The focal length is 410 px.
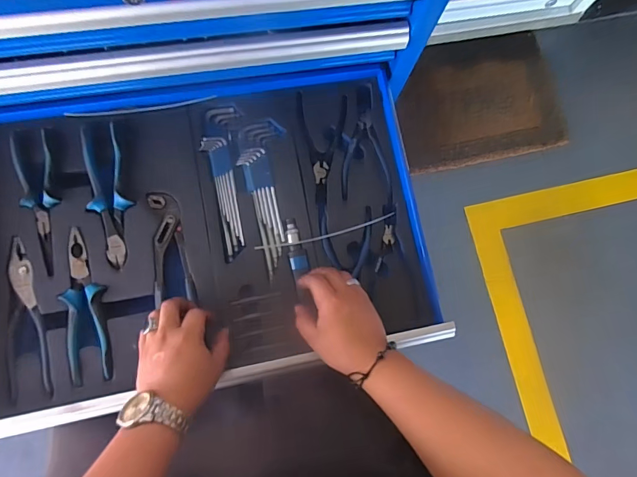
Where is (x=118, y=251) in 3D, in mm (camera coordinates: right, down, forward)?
(-267, 18, 553)

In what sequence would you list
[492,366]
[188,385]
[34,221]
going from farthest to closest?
[492,366], [34,221], [188,385]

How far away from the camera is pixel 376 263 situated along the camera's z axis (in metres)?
0.586

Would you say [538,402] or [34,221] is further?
[538,402]

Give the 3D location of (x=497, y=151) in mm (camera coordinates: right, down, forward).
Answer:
(625, -301, 1417)

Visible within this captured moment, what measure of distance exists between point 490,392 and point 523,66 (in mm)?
1137

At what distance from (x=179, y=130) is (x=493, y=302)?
3.737ft

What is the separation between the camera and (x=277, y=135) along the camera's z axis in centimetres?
60.5

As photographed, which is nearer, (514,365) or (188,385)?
(188,385)

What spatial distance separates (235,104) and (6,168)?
31.2 cm

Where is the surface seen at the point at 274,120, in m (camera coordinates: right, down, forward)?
(-0.065, -0.174, 0.611)

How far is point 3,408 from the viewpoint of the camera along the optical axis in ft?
1.667

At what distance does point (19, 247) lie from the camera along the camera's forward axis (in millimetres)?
544

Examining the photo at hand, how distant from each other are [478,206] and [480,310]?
1.146ft

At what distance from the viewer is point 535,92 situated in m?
1.451

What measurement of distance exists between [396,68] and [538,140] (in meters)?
1.051

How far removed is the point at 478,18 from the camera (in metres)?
1.567

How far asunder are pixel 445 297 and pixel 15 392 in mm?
1199

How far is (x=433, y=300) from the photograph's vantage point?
0.569 meters

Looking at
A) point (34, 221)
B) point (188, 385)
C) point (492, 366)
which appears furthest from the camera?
point (492, 366)

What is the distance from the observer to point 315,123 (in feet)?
2.016

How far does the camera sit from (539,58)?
1460 millimetres

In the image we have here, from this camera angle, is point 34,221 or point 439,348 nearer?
point 34,221
